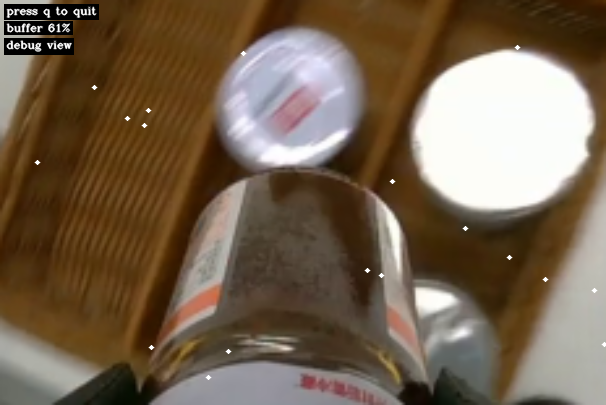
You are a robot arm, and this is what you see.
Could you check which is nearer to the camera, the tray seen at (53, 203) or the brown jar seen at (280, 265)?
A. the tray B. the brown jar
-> B
